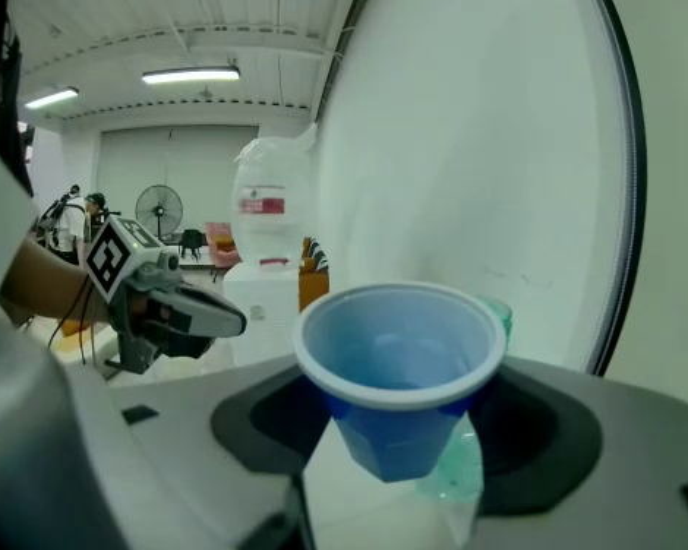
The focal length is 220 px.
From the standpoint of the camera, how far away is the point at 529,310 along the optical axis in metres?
0.21

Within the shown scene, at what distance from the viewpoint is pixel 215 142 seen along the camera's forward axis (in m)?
3.45

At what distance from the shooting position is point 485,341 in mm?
83

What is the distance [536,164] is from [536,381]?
26.2 centimetres

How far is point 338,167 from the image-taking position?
1513 mm

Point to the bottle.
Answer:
[458,468]

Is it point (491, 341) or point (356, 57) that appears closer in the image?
point (491, 341)

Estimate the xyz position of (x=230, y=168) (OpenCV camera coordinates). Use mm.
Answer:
(-2088, -1792, 3593)

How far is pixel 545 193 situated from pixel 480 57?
0.28 m

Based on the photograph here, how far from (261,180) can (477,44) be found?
2.493 feet

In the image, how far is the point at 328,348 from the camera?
11.1cm

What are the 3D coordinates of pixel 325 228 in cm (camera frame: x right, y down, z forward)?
(-18.8, -45.0, 217.9)

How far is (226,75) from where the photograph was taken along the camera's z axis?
1.83m

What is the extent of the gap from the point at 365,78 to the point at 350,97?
1.203 ft

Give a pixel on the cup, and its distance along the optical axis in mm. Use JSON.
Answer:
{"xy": [400, 376], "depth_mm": 122}

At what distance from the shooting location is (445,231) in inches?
14.71

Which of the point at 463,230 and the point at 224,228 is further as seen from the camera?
the point at 224,228

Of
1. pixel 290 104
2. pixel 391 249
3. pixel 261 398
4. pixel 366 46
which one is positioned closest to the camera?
pixel 261 398

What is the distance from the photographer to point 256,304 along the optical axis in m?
0.84
